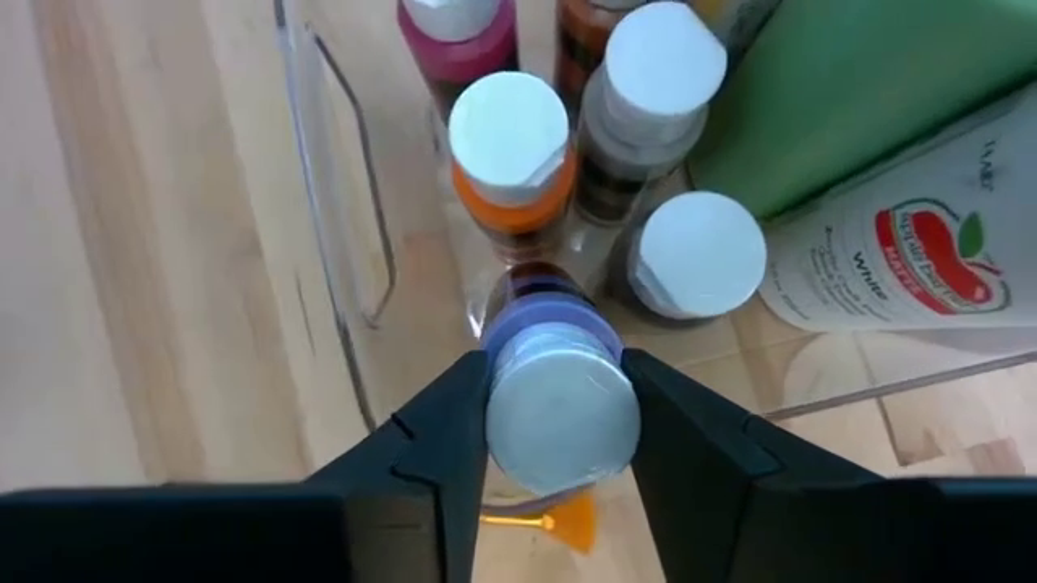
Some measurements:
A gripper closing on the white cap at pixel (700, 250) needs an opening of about 28 millimeters.
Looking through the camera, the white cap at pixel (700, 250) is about 110 millimeters away.
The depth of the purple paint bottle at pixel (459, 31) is 135 millimeters.
